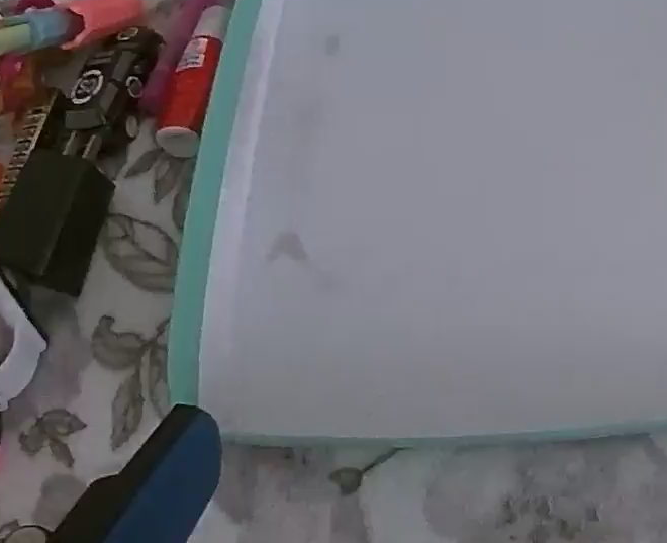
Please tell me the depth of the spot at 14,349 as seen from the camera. 214 mm.
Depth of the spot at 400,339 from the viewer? 204 mm.
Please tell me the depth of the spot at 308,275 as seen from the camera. 221 mm.
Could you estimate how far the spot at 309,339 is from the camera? 213 mm.
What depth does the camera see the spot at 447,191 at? 220 mm.
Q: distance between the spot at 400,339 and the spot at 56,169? 157 mm.
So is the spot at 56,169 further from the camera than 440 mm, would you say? No.
